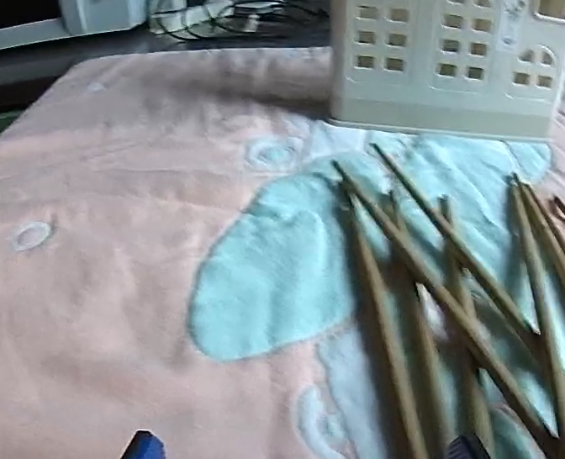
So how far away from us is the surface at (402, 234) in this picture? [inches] 10.3 inches.
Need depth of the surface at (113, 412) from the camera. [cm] 18.0 centimetres.
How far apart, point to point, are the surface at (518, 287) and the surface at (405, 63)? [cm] 20.1 centimetres.
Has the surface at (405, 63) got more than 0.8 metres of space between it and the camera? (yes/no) No.
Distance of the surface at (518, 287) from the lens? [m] 0.239 metres.
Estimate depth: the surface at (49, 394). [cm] 18.6 centimetres.
